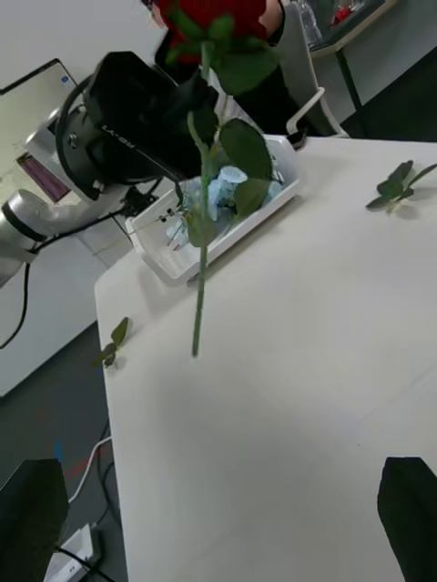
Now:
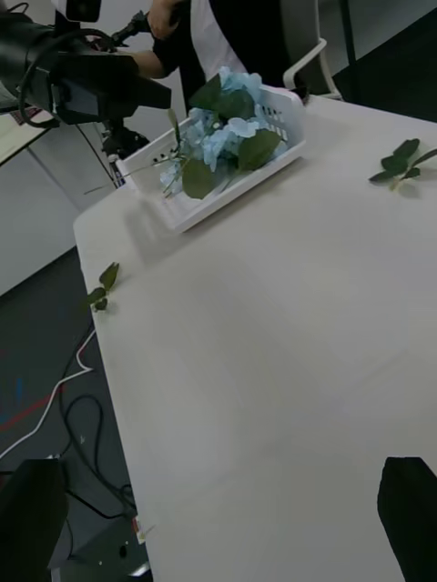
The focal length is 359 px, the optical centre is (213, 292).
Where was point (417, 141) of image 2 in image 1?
[411, 162]
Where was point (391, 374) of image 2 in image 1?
[397, 411]
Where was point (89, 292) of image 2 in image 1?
[103, 348]
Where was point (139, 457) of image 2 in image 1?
[136, 522]
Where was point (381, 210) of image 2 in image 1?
[379, 235]
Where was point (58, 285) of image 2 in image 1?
[97, 347]
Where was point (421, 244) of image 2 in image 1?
[422, 264]
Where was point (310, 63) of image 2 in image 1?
[312, 110]
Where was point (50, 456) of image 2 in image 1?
[87, 525]
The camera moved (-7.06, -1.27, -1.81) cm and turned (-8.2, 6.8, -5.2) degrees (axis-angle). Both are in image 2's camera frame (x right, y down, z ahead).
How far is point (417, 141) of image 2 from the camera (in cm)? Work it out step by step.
Same point in image 1: (411, 162)
Lens distortion: small
Corrected for the turn = (411, 162) rotated by (8.2, -6.8, 5.2) degrees = (381, 127)
Disparity in x = 381 - 417 = -36 px
Pixels from centre = 381 - 213 = 168 px
Depth = (focal length * move right - pixels from centre * move ahead) / disparity = (359 * (-7.06) - 168 * (-1.81)) / (-36) = (-2534.54 - (-304.08)) / (-36) = -2230.46 / (-36) = 62.0 cm
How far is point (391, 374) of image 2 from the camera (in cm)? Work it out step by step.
Same point in image 1: (397, 411)
Lens distortion: small
Corrected for the turn = (397, 411) rotated by (8.2, -6.8, 5.2) degrees = (332, 365)
Disparity in x = 332 - 391 = -59 px
Pixels from centre = 332 - 213 = 119 px
Depth = (focal length * move right - pixels from centre * move ahead) / disparity = (359 * (-7.06) - 119 * (-1.81)) / (-59) = (-2534.54 - (-215.39)) / (-59) = -2319.15 / (-59) = 39.3 cm
